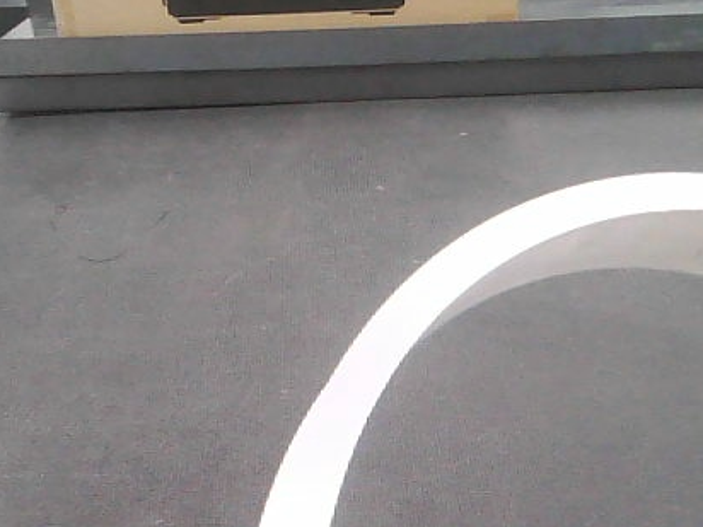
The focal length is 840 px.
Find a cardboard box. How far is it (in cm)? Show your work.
Position in the image: (91, 9)
Edges: (55, 9), (516, 9)
Size in the image = 516 − 55 = 461 px
Actual size ≈ 48.5 cm
Distance = focal length × actual size ÷ size in the image = 840 × 48.5 ÷ 461 = 88.4 cm
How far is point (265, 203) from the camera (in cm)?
72.7
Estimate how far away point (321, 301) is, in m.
0.610
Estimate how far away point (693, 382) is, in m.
0.526
